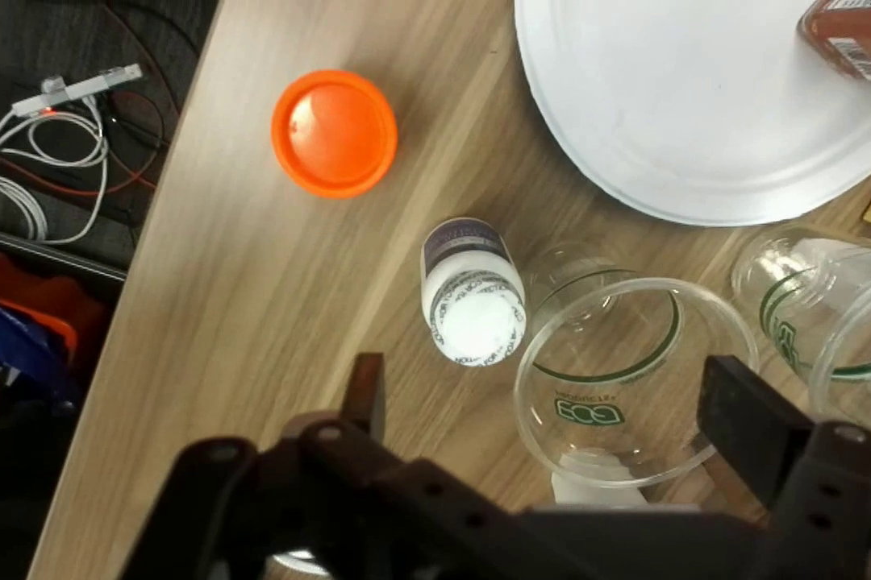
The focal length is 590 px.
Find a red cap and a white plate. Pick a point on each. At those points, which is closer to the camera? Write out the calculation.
Red cap: pixel (335, 131), depth ≈ 24.3 cm
White plate: pixel (708, 119), depth ≈ 29.4 cm
Depths: 24.3 < 29.4
Closer: red cap
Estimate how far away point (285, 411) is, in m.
0.358
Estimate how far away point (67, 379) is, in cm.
116.1
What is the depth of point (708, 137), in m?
0.297
